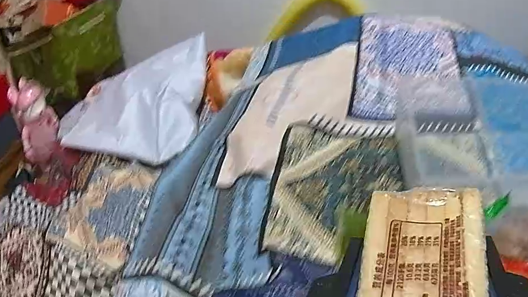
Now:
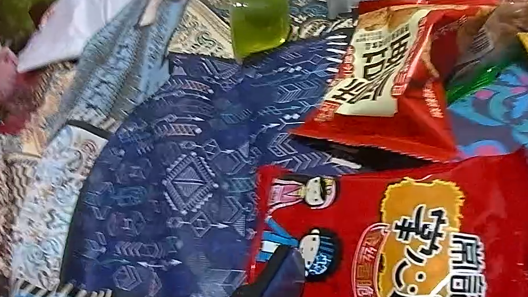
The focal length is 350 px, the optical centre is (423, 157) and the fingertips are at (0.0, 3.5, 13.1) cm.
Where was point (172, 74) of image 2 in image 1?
[274, 275]
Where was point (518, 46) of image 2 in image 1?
out of view
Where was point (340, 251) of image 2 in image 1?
out of view
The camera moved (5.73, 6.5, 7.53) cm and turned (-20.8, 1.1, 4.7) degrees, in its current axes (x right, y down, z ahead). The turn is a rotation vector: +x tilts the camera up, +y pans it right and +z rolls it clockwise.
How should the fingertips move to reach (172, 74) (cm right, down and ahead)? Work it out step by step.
Same point in image 1: (274, 275)
Lens distortion: too large to triangulate
Depth by eye ≈ 19.2 cm
Right of the camera ≈ -17.5 cm
Down from the camera ≈ -5.8 cm
Offset = (right, down, depth) − fingertips = (-17.5, -5.8, 19.2) − (0.0, 3.5, 13.1) = (-17.5, -9.3, 6.1) cm
If I closed now, would that point be between the fingertips? no
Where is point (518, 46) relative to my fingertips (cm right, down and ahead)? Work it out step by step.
Same point in image 1: out of view, so can't triangulate
Depth by eye ≈ 20.8 cm
Right of the camera ≈ 6.0 cm
Down from the camera ≈ -7.1 cm
Offset = (right, down, depth) − fingertips = (6.0, -7.1, 20.8) − (0.0, 3.5, 13.1) = (6.0, -10.6, 7.7) cm
If I closed now, would that point be between the fingertips? no
